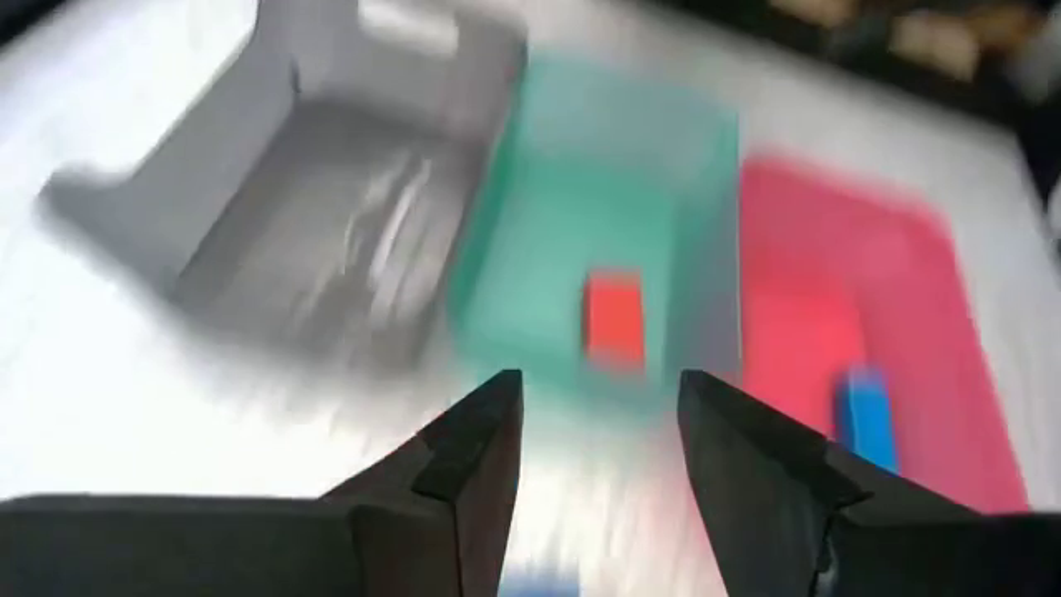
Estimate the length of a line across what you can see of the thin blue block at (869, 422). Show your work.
Physical size ≈ 2.9 cm
Endpoints: (837, 427), (891, 420)
Size in pixels = sqrt((891 - 837)^2 + (427 - 420)^2) = 54 px
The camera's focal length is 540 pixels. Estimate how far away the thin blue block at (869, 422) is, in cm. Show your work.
Distance from the camera = focal length * physical size / size in pixels = 540 * 2.9 / 54 = 29.0 cm
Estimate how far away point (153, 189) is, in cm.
22.9
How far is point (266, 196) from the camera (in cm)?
28.5
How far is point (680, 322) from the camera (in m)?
0.282
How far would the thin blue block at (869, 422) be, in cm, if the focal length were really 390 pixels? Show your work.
Distance from the camera = focal length * physical size / size in pixels = 390 * 2.9 / 54 = 20.9 cm
